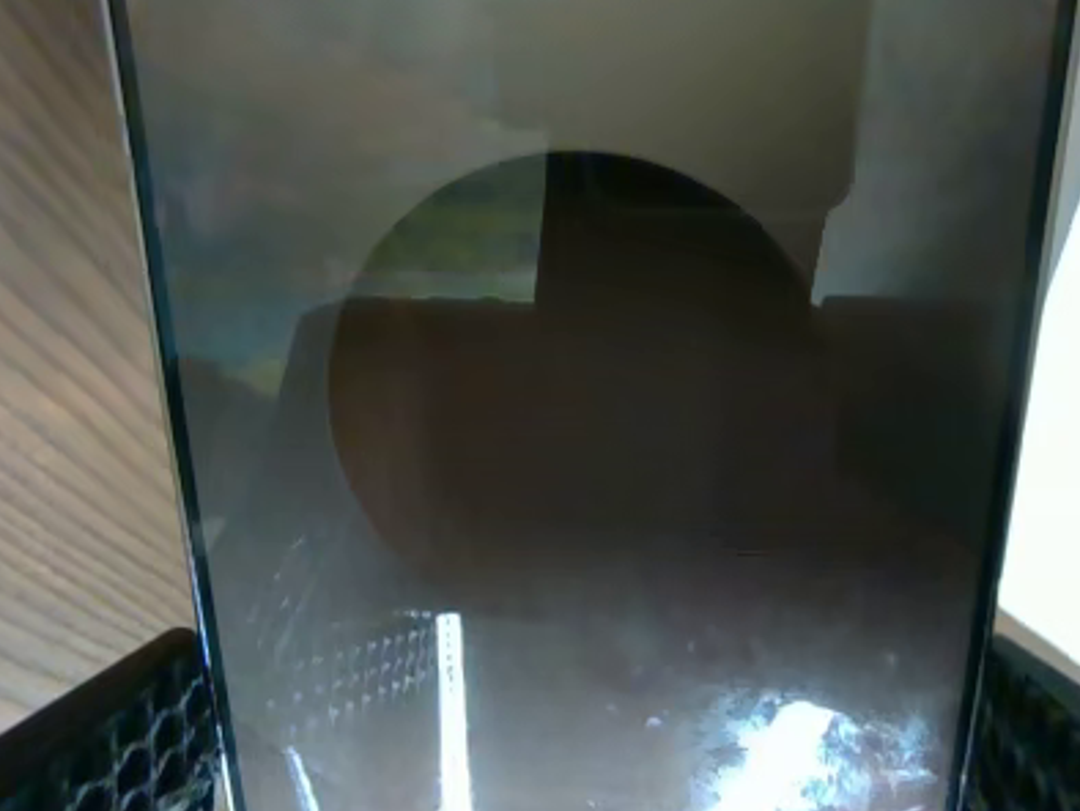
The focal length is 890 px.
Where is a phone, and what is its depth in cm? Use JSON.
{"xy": [596, 138], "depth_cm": 7.5}
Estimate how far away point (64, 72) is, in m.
0.125
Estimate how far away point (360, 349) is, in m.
0.081
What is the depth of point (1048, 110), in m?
0.073
